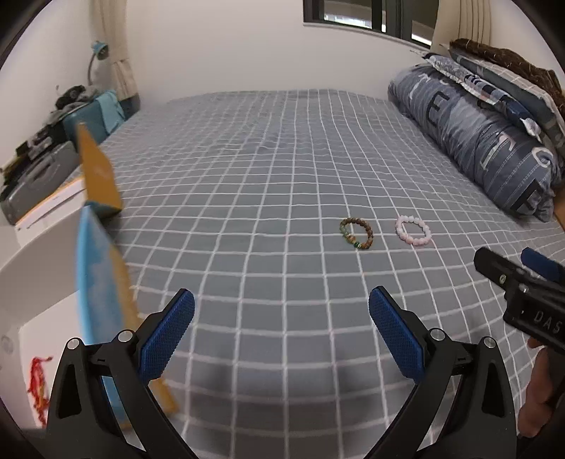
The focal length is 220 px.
As far as I can tell, the spot at pixel (409, 201) is 38.9 cm from the camera.
Along the camera's viewing axis, the spot at pixel (293, 240) is 31.1 cm out.
The real-world distance between the spot at pixel (458, 253) and the spot at pixel (409, 201) is approximately 15.4 cm.
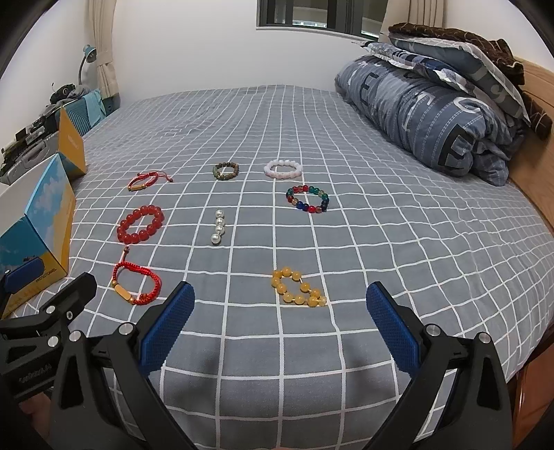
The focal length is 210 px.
As far as I can tell, the spot at pixel (278, 185) is 34.7 cm from the camera.
Along the camera's viewing axis, the spot at pixel (456, 237) is 25.6 cm out.
The real-world distance between the spot at pixel (306, 112) and the spot at pixel (358, 305) is approximately 82.5 cm.
